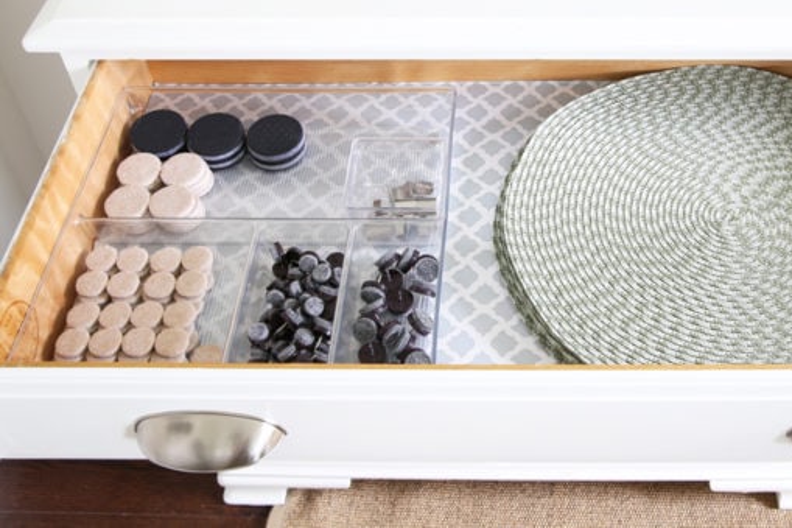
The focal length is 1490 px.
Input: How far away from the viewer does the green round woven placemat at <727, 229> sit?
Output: About 1208 mm.
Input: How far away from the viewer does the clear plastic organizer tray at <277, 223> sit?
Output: About 1203 mm.
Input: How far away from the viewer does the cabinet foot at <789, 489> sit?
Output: About 1179 mm.
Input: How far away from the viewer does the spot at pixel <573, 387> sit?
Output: About 1025 mm.
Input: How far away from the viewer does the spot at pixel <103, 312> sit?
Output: About 1155 mm.
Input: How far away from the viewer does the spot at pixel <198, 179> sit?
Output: About 1225 mm.
